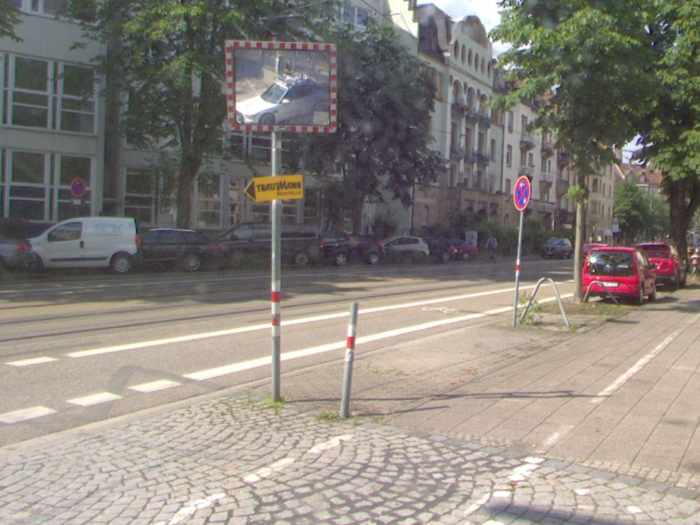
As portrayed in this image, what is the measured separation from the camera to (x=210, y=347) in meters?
9.92

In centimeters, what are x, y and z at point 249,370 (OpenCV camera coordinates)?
(-112, 118, 859)

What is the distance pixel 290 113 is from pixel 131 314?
4260mm

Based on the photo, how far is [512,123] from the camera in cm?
7688

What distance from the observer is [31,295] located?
15235mm

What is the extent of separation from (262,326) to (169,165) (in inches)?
1010

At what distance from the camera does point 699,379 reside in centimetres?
789

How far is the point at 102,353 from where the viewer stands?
9214 millimetres

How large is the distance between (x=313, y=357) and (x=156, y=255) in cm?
1712

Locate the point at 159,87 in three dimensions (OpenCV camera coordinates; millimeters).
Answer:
(-8128, -7237, 32601)

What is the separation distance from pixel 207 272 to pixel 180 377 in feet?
58.1

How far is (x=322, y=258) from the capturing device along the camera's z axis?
31.8 meters

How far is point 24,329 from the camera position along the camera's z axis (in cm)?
1076

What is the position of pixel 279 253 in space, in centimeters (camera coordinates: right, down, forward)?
(-270, -36, 2965)

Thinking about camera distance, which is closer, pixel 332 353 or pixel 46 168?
pixel 332 353

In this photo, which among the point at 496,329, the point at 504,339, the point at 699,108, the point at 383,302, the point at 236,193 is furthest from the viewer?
the point at 236,193

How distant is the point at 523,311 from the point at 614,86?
541cm

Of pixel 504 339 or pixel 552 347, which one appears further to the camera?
pixel 504 339

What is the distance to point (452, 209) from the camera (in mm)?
61181

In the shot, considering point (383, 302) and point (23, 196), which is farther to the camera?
point (23, 196)

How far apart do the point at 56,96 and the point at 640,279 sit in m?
25.2

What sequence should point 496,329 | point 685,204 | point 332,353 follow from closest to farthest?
point 332,353 < point 496,329 < point 685,204

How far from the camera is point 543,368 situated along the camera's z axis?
8.52 m
